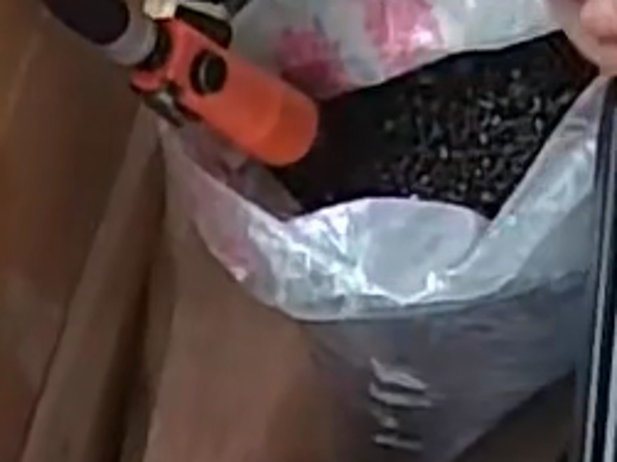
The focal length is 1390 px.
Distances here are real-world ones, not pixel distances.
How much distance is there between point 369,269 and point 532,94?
0.615 ft

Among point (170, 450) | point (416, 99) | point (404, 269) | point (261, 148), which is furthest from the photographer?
point (170, 450)

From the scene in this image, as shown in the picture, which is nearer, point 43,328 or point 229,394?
point 43,328

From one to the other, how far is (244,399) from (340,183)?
0.596ft

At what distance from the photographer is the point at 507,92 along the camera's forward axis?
76.7cm

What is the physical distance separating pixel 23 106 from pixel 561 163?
0.818 ft

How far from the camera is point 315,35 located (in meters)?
0.737

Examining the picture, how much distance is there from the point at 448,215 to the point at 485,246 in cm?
5.1

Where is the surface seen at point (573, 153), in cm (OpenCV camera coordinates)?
(12.2, -3.6, 65.1)

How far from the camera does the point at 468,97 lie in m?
0.774

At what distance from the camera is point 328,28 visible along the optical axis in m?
0.737

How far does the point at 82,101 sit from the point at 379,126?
167mm

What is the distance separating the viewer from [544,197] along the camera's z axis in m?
0.646

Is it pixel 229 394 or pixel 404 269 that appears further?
pixel 229 394

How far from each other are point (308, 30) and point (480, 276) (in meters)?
0.187

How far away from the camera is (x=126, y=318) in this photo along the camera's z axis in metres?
1.124

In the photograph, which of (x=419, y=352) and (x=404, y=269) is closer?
(x=404, y=269)

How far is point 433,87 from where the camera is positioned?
0.777 m

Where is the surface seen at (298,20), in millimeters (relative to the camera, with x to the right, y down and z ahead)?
(-5, -111, 732)

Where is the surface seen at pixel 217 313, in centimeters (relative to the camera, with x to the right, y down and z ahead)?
(-5.9, 5.4, 90.0)

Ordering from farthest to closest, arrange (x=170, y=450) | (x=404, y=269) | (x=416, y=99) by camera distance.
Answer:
(x=170, y=450)
(x=416, y=99)
(x=404, y=269)

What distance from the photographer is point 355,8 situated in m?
0.734

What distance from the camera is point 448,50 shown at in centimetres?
74.2
